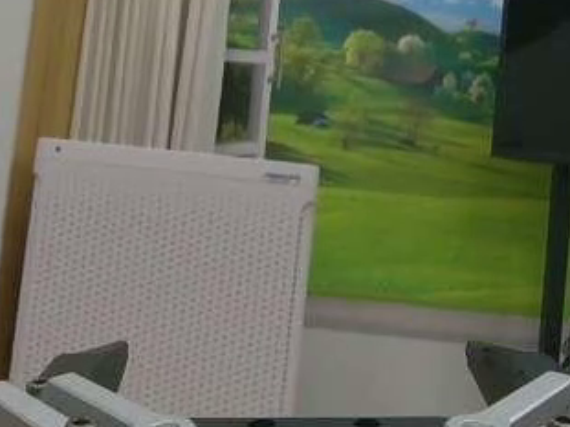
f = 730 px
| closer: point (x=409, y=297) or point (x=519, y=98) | point (x=519, y=98) |
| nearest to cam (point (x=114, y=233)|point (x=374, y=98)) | point (x=114, y=233) |
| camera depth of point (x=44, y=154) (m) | 1.40 |
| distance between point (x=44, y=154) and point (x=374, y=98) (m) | 0.90 |
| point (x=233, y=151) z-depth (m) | 1.91 |
